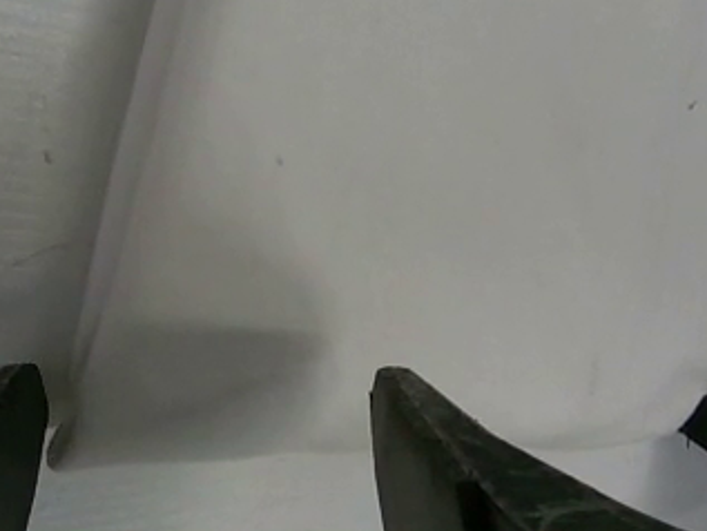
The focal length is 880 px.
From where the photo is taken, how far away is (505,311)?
8.44 inches

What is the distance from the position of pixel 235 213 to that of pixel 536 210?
0.09 metres

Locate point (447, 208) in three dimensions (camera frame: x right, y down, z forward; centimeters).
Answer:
(1.9, -1.2, 19.0)

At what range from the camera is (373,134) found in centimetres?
17.0

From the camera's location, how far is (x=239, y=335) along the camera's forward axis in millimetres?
163

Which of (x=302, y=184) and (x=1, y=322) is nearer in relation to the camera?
(x=1, y=322)

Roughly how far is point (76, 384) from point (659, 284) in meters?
0.17

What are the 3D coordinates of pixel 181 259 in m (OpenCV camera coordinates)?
(-0.030, -0.001, 0.151)

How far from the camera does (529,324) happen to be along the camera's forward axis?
0.731 ft

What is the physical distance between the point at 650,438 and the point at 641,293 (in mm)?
60

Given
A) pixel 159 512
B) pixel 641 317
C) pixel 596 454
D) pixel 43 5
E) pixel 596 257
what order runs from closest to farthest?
pixel 43 5 → pixel 159 512 → pixel 596 257 → pixel 641 317 → pixel 596 454

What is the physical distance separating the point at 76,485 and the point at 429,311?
0.274 ft

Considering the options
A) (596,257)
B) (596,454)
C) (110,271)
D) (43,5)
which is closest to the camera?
(43,5)

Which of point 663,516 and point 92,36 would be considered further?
point 663,516

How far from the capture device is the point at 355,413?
0.626 ft

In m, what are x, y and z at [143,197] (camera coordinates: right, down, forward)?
(-0.035, -0.011, 0.145)

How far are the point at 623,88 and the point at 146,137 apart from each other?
125 mm

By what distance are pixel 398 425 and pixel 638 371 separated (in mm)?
158

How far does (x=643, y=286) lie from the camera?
0.25 m

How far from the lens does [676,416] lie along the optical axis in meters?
0.29

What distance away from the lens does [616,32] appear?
211 mm

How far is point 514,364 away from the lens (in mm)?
222
